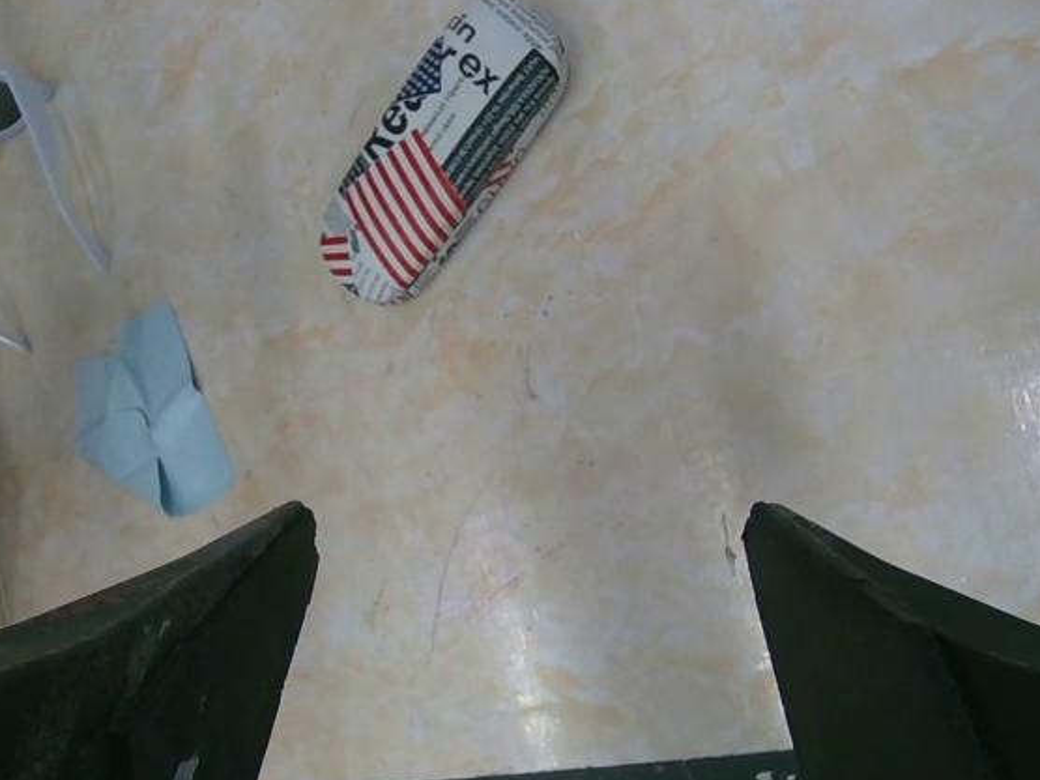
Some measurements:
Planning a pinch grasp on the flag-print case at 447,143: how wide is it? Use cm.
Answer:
6
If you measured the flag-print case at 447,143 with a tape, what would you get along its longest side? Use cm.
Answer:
16
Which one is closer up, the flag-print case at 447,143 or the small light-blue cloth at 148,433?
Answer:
flag-print case
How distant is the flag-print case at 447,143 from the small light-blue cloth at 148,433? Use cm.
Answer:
29
